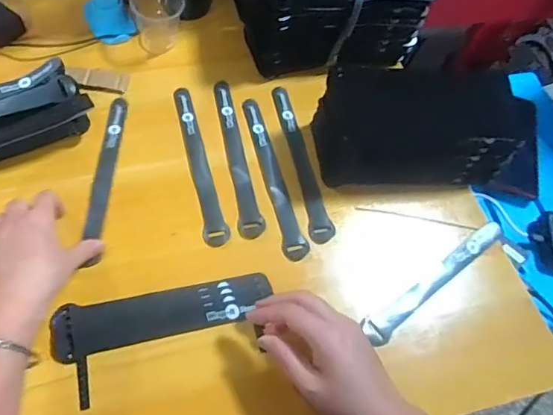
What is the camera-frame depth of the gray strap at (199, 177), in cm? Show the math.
Edges: (185, 88), (219, 246)
Real size across the view ~ 17.7 cm
Apparent size = sqrt((219 - 185)**2 + (246 - 88)**2) = 162 px
Focal length ~ 480 px
Distance from the camera = focal length * real size / apparent size = 480 * 17.7 / 162 = 52.4 cm
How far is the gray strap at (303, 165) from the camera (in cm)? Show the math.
Edges: (274, 88), (325, 243)
Real size across the view ~ 18.1 cm
Apparent size = sqrt((325 - 274)**2 + (243 - 88)**2) = 163 px
Distance from the camera = focal length * real size / apparent size = 480 * 18.1 / 163 = 53.3 cm
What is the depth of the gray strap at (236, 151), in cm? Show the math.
Edges: (226, 82), (253, 239)
Real size across the view ~ 17.5 cm
Apparent size = sqrt((253 - 226)**2 + (239 - 82)**2) = 159 px
Distance from the camera = focal length * real size / apparent size = 480 * 17.5 / 159 = 52.8 cm
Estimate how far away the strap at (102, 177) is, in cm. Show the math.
Edges: (120, 97), (91, 239)
Real size across the view ~ 15.7 cm
Apparent size = sqrt((120 - 91)**2 + (239 - 97)**2) = 145 px
Distance from the camera = focal length * real size / apparent size = 480 * 15.7 / 145 = 52.0 cm
